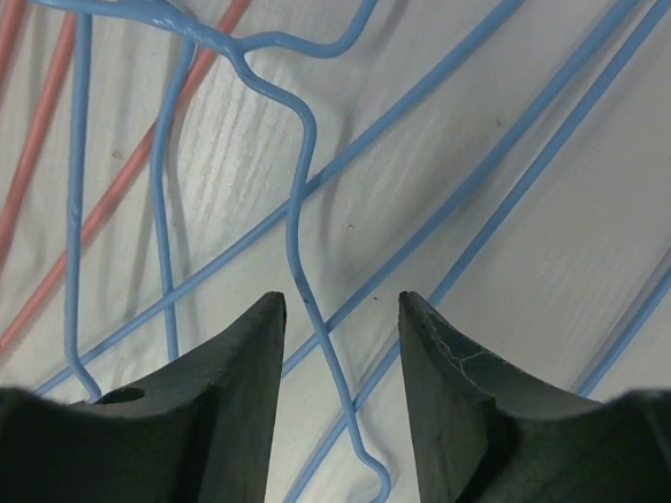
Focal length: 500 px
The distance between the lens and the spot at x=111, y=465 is 47 millimeters.
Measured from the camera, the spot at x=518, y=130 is 151 millimeters away.
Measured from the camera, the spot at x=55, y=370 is 208 millimeters away.
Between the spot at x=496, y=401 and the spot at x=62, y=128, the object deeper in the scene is the spot at x=62, y=128.
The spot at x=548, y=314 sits 168 millimeters from the camera.
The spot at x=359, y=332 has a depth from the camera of 181 millimeters.
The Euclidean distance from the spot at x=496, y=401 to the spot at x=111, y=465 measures 49 millimeters.
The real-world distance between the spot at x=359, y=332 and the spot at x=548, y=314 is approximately 66 millimeters.
